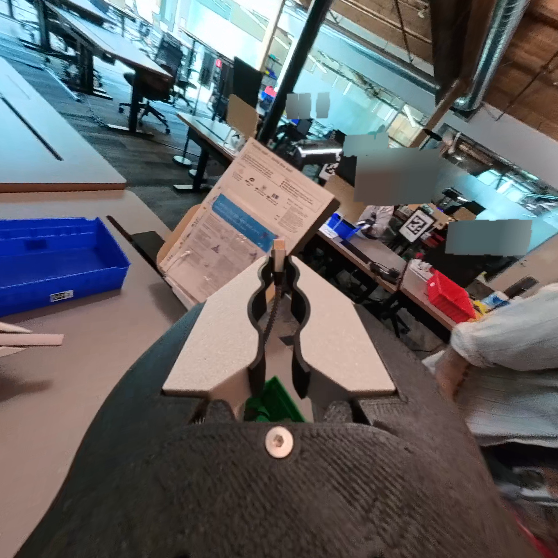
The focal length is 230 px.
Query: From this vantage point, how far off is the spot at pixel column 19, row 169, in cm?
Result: 78 cm
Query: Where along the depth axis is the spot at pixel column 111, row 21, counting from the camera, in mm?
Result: 3091 mm
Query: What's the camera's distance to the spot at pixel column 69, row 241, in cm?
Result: 67 cm
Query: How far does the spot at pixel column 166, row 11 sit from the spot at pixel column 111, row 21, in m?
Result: 2.42 m
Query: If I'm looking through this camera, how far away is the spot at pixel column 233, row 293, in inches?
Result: 4 in
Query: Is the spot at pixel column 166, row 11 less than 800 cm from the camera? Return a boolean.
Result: true
